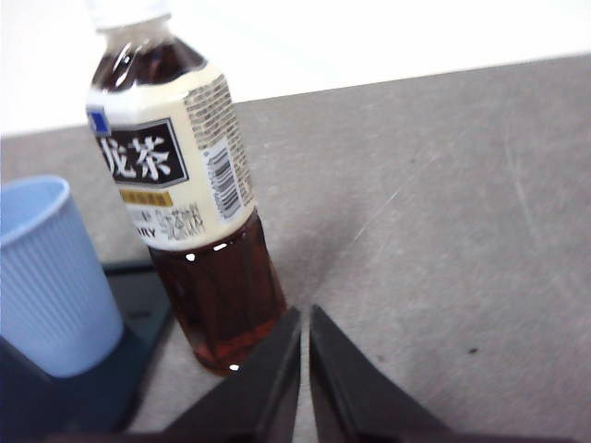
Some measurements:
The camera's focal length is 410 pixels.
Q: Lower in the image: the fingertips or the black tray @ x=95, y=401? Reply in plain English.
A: In the image, the black tray @ x=95, y=401 appears lower than the fingertips.
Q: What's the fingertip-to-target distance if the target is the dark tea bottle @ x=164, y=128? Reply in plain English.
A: The dark tea bottle @ x=164, y=128 sits 0.100 m from the gripper's fingertips.
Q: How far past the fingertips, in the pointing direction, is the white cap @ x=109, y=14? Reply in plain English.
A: The axial distance from the jaws to the white cap @ x=109, y=14 is 0.079 m.
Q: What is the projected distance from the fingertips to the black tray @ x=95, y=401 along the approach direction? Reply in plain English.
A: Along the tool axis, the black tray @ x=95, y=401 sits beyond the tool tip by 0.089 m.
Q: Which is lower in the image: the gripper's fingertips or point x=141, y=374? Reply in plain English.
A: In the image, point x=141, y=374 appears lower than the gripper's fingertips.
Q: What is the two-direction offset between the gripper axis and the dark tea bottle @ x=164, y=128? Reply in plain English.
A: The alignment correction needed for the dark tea bottle @ x=164, y=128 in the gripper's frame is 0.057 m left and 0.045 m up.
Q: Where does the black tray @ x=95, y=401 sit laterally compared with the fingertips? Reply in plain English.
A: The side offset from the fingertips to the black tray @ x=95, y=401 works out to 0.124 m left.
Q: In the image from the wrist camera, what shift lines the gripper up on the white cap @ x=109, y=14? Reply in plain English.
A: Depth aside, aligning with the white cap @ x=109, y=14 needs a move of 0.077 m left and 0.088 m up.
